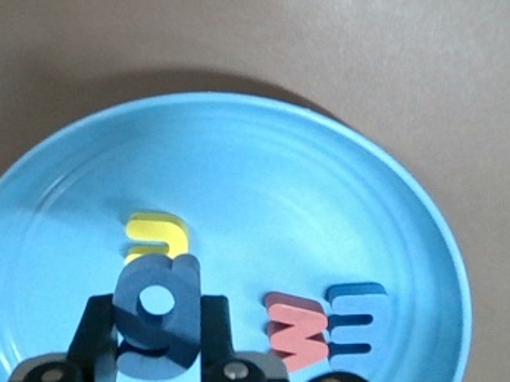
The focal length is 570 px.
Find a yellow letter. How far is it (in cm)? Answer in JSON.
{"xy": [159, 232], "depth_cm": 21.7}
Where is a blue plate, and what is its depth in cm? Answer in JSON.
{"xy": [47, 204], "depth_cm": 21.6}
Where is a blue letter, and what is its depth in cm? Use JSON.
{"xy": [354, 318], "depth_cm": 23.1}
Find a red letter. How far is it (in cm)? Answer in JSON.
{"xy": [296, 329], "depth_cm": 22.8}
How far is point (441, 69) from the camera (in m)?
0.208
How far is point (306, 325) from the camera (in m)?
0.227
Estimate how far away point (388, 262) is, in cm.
22.2
